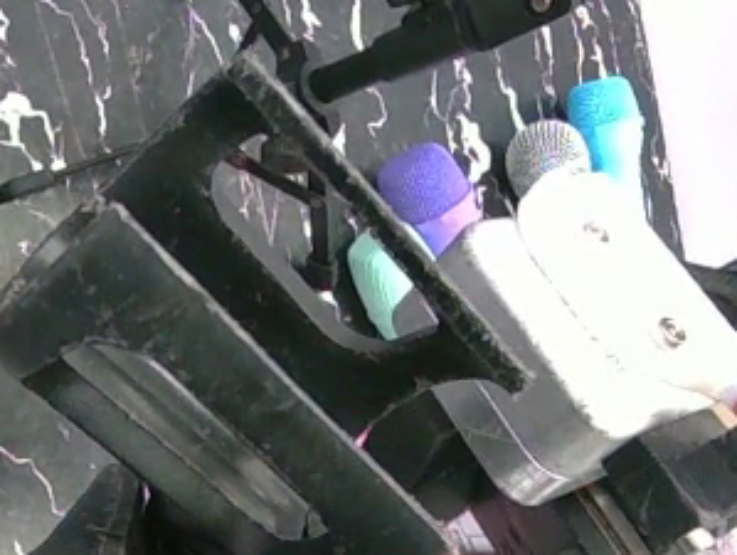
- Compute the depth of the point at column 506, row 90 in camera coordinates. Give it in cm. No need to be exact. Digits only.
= 66
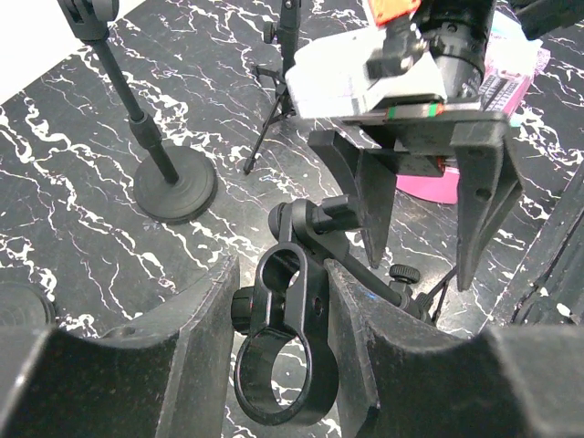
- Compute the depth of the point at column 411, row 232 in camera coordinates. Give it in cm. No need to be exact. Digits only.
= 47
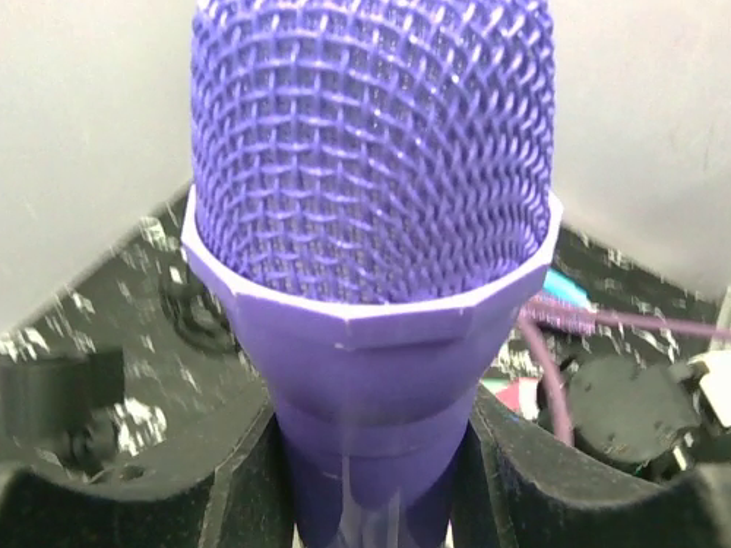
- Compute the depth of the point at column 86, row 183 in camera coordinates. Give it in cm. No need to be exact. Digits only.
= 67
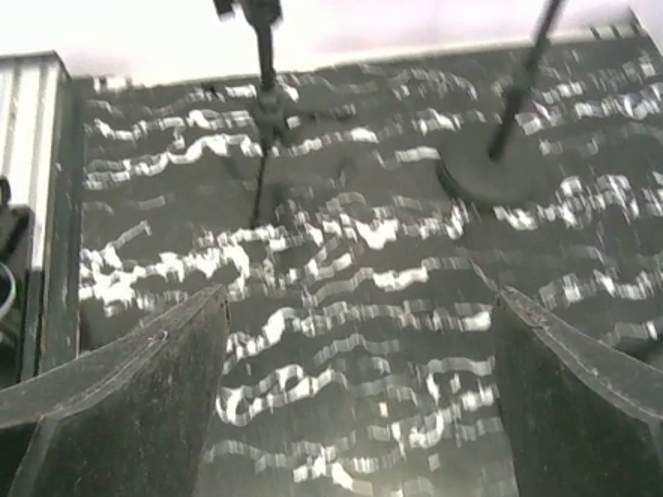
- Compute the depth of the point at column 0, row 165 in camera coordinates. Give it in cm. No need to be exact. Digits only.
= 63
